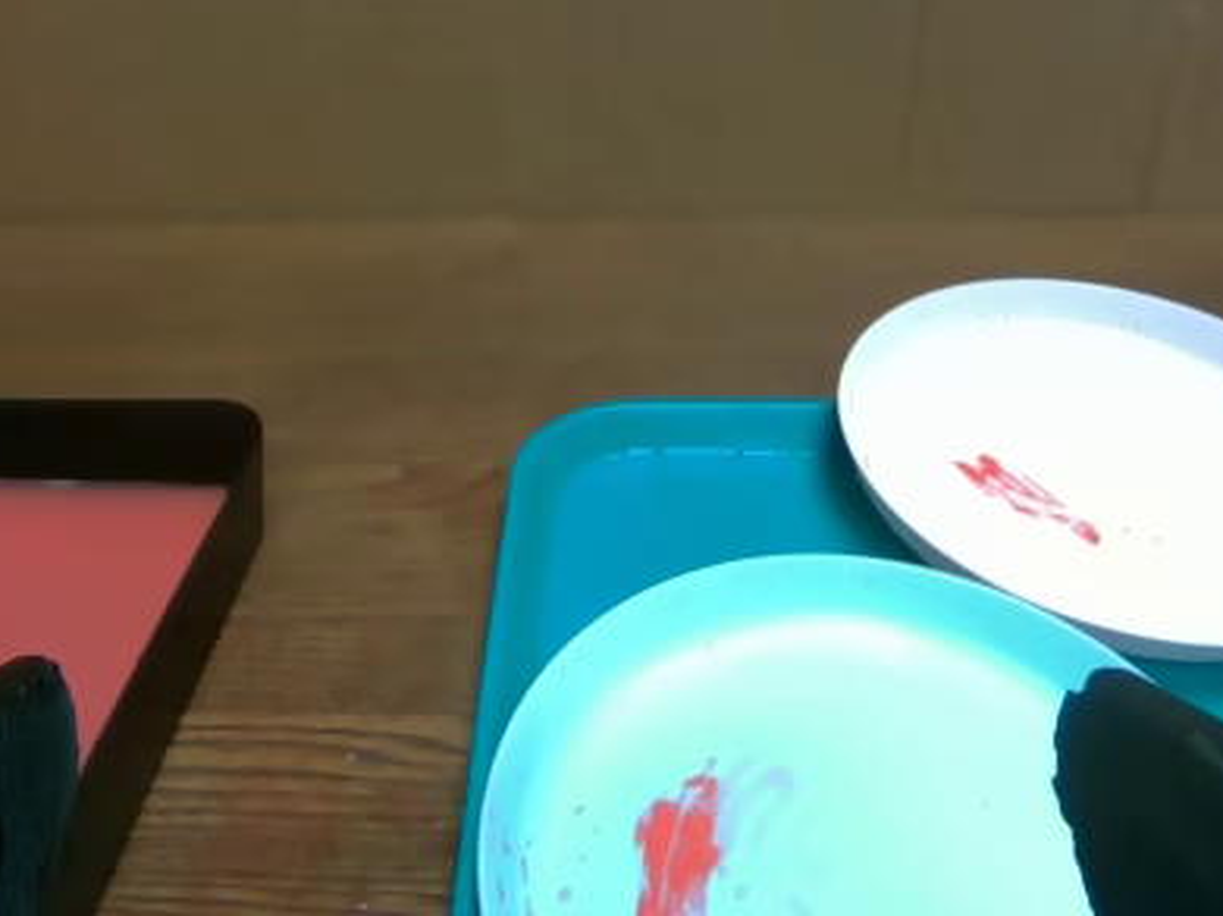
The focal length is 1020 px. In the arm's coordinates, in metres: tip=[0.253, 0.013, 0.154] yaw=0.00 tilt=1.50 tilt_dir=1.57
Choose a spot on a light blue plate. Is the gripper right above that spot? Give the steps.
Light blue plate: pixel (823, 748)
Going straight down, the gripper lands: below the picture
Error right in the picture ≈ 0.069 m
Error up in the picture ≈ 0.122 m
Picture right, in the arm's axes = (cos(yaw), sin(yaw)) = (cos(0.00), sin(0.00)) = (1.000, 0.000)
Picture up, in the arm's axes = (-sin(yaw), cos(yaw)) = (0.000, 1.000)
Move = error right · picture right + error up · picture up = 0.069 · (1.000, 0.000) + 0.122 · (0.000, 1.000) = (0.069, 0.122) m
Target = tip + move = (0.253, 0.013) + (0.069, 0.122) = (0.322, 0.135) m
Length of the move = √(0.069² + 0.122²) = 0.140 m
Lined up (within 0.02 m)? 0.140 ≥ 0.02, so no
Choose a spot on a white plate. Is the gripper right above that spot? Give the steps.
White plate: pixel (1130, 459)
Going straight down, the gripper lands: below the picture
Error right in the picture ≈ 0.206 m
Error up in the picture ≈ 0.240 m
Picture right, in the arm's axes = (cos(yaw), sin(yaw)) = (cos(0.00), sin(0.00)) = (1.000, 0.000)
Picture up, in the arm's axes = (-sin(yaw), cos(yaw)) = (0.000, 1.000)
Move = error right · picture right + error up · picture up = 0.206 · (1.000, 0.000) + 0.240 · (0.000, 1.000) = (0.206, 0.240) m
Target = tip + move = (0.253, 0.013) + (0.206, 0.240) = (0.459, 0.253) m
Length of the move = √(0.206² + 0.240²) = 0.316 m
Lined up (within 0.02 m)? 0.316 ≥ 0.02, so no
